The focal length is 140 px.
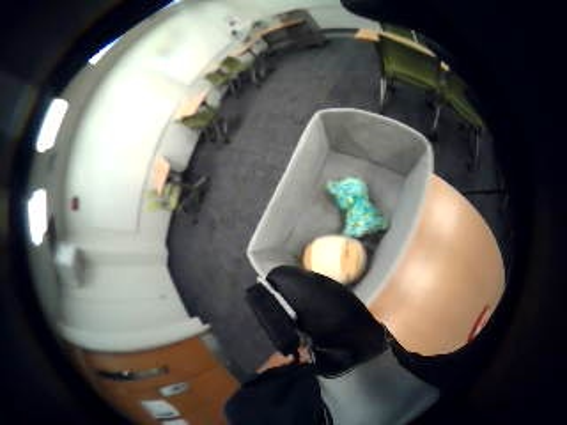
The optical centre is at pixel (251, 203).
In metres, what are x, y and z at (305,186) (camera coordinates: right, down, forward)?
(0.133, -0.041, 0.326)

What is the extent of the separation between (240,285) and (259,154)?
4.681ft

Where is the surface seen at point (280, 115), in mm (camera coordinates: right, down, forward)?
(354, -1076, 1487)

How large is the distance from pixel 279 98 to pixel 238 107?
0.732m

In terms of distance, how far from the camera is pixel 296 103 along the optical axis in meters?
1.411

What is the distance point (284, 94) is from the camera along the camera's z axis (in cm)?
155.0

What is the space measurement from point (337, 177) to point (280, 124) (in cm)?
142.3

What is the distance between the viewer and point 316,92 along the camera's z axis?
4.279 ft

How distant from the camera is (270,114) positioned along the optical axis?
1.578 m

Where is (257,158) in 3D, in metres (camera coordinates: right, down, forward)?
(0.067, -0.509, 1.507)

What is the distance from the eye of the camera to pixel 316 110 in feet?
4.135

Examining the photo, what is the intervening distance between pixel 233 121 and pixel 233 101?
1.933ft

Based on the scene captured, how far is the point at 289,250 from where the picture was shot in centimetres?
35.5

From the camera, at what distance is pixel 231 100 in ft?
7.068

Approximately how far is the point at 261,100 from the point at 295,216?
2.116 metres

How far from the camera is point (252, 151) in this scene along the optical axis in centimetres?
157.2

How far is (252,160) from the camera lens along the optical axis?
1541 mm
